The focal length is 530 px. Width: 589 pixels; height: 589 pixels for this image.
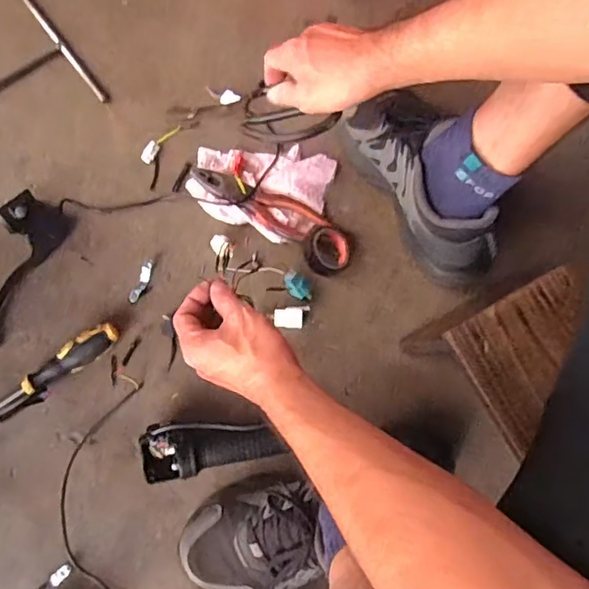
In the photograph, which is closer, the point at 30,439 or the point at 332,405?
the point at 332,405

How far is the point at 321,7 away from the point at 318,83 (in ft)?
1.12

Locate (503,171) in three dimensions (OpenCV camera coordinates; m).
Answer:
(0.197, -0.117, 0.516)

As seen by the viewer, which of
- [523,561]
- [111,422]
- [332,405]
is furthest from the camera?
[111,422]

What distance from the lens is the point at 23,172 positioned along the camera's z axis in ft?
2.06

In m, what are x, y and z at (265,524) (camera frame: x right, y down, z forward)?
(-0.027, 0.214, 0.496)

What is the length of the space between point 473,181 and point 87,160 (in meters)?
0.45

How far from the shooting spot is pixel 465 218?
22.12 inches

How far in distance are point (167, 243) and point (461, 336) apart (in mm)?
340

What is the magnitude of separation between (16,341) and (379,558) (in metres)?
0.48

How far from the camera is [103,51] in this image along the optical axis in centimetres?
67.2

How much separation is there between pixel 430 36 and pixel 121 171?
1.335 feet

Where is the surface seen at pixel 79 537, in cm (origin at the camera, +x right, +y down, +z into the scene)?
(-21.8, 24.6, 53.2)

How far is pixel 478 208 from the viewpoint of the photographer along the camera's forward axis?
0.55m

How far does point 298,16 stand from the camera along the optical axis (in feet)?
2.33

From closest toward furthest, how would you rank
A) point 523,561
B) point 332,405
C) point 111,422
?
point 523,561
point 332,405
point 111,422

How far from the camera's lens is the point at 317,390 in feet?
1.29

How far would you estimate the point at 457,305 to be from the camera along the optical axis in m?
0.64

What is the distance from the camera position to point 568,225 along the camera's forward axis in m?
0.70

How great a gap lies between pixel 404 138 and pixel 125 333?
37.6 centimetres

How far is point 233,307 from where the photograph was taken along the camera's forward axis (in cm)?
44.8

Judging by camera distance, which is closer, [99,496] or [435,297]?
[99,496]

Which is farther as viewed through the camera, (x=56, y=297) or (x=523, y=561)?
(x=56, y=297)
